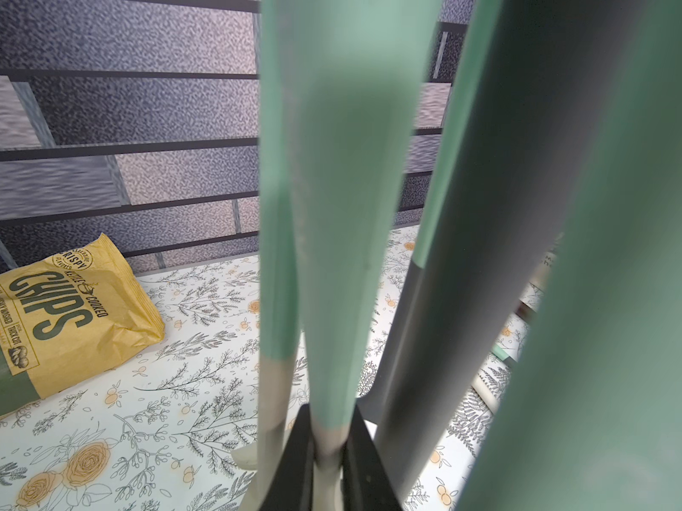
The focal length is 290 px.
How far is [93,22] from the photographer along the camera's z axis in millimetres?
335

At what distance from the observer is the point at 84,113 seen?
37.4 cm

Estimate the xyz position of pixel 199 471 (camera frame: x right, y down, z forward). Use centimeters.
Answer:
(-14.7, 20.9, 29.0)

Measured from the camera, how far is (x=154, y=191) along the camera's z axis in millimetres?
467

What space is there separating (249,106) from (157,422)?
17.27 inches

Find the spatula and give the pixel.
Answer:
[332, 265]

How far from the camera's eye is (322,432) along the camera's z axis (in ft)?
0.243

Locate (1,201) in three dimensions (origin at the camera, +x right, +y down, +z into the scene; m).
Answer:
(-0.490, -0.073, 0.384)

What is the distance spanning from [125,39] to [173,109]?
88 mm

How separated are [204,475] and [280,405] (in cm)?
28.8

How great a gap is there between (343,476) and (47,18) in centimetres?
52.8

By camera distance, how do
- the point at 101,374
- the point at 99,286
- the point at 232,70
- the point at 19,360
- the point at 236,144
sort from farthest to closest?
1. the point at 236,144
2. the point at 232,70
3. the point at 99,286
4. the point at 101,374
5. the point at 19,360

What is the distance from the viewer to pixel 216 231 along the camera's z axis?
553 mm

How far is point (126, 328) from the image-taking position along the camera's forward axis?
1.181ft

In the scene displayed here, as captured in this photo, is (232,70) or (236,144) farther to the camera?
(236,144)

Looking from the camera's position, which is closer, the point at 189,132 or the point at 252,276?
the point at 189,132

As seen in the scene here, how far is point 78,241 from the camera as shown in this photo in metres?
0.455

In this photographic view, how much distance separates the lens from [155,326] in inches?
15.16
